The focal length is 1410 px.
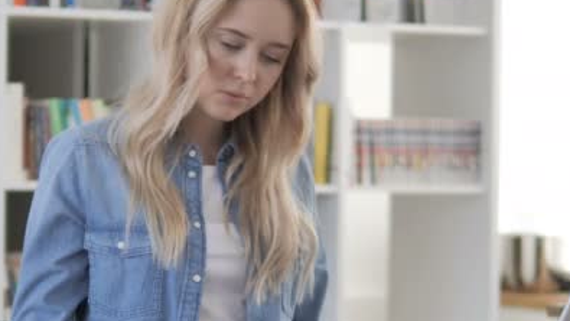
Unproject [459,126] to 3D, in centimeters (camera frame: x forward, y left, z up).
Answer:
(400, -49, 10)

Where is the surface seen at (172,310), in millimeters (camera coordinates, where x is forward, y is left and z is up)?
(2192, 175, -232)

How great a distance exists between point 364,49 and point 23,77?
1.07 meters

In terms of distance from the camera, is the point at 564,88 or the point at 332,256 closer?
the point at 332,256

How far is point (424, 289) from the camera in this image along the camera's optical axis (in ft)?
13.9

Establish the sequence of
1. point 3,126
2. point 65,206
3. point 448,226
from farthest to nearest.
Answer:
point 448,226 > point 3,126 > point 65,206

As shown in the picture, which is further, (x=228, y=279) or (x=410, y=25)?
(x=410, y=25)

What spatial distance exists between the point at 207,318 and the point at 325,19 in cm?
175

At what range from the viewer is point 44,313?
2.10m

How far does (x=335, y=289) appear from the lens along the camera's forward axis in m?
3.76

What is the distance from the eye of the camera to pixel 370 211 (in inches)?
172

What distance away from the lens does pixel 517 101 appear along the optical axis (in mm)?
4597

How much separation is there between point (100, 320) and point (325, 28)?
1.77m

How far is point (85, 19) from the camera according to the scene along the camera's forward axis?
3577 mm

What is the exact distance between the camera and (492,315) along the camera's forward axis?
396 cm

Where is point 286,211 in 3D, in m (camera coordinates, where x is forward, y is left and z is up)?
(2.32, 0.00, -0.08)

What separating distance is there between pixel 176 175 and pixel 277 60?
249mm

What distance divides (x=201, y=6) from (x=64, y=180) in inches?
13.6

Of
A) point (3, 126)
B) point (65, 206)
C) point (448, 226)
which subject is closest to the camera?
point (65, 206)

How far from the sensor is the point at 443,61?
414 cm

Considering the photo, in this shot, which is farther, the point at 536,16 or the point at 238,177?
the point at 536,16

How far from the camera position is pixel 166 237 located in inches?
85.6

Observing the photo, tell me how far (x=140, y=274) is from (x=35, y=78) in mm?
1824
